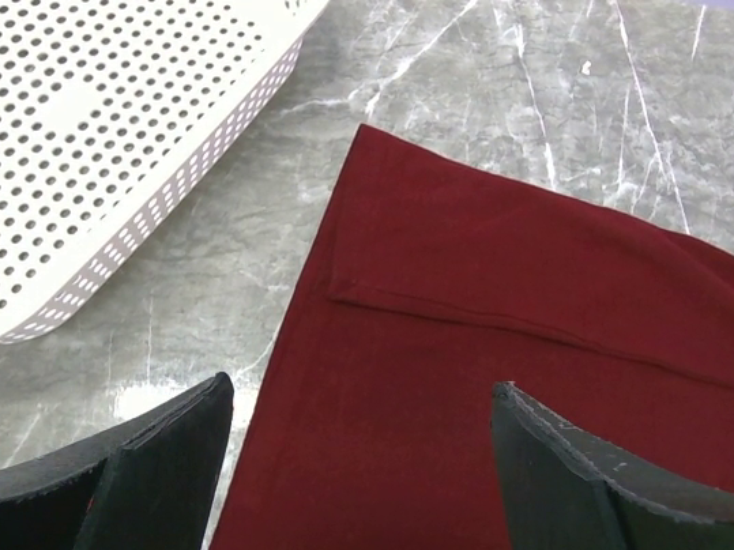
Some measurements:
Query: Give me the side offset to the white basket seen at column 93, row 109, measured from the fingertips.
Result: left: 18.9 centimetres
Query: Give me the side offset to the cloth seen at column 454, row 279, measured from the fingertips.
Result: right: 5.4 centimetres
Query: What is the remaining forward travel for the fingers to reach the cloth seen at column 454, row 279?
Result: 18.1 centimetres
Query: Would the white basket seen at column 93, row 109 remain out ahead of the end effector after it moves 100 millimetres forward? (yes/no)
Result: yes
